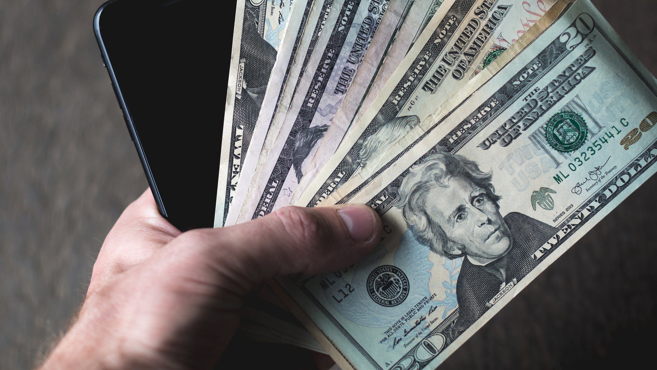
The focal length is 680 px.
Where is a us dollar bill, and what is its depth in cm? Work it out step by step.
Position in the image: (494, 201)
Edge pixels: (335, 357), (636, 59)
Apparent size = sqrt((636 - 335)^2 + (357 - 59)^2) = 424 px
Real size: about 15.4 cm
Depth = focal length * real size / apparent size = 680 * 15.4 / 424 = 24.7 cm
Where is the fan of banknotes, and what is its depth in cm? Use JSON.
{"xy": [423, 134], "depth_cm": 25.0}
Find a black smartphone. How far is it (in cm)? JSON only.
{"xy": [174, 80], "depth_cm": 27.1}
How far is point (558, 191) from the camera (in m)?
0.249
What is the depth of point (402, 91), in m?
0.253
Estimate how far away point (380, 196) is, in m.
0.250
